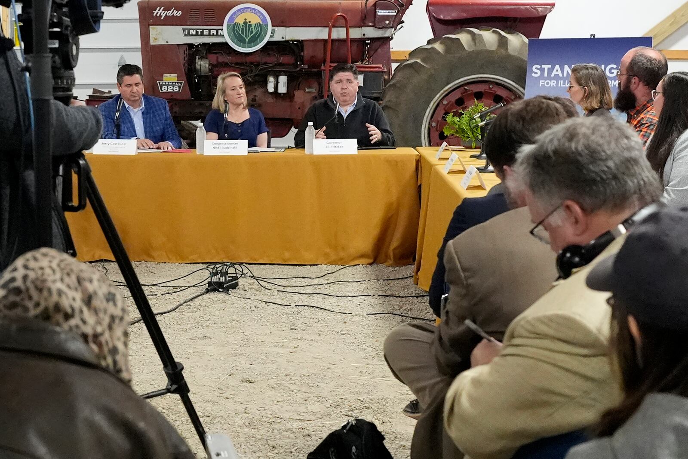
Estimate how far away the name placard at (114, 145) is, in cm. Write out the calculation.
Edges: (92, 147), (137, 148)
True span across the view ≈ 24.7 cm
Span in the image = √((137 - 92)² + (148 - 147)²) = 45 px
Focal length ≈ 670 px
Distance from the camera = focal length · true span / span in the image = 670 · 24.7 / 45 = 367.8 cm
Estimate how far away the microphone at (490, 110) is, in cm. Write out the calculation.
Edges: (475, 119), (504, 101)
True span across the view ≈ 17.2 cm
Span in the image = √((504 - 475)² + (119 - 101)²) = 34 px
Distance from the camera = focal length · true span / span in the image = 670 · 17.2 / 34 = 338.9 cm
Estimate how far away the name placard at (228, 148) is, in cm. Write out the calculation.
Edges: (203, 147), (248, 147)
True span across the view ≈ 24.8 cm
Span in the image = 248 - 203 = 45 px
Distance from the camera = focal length · true span / span in the image = 670 · 24.8 / 45 = 369.2 cm
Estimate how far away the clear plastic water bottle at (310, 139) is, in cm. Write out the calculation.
Edges: (310, 121), (309, 153)
True span across the view ≈ 18.0 cm
Span in the image = √((310 - 309)² + (153 - 121)²) = 32 px
Distance from the camera = focal length · true span / span in the image = 670 · 18.0 / 32 = 376.9 cm
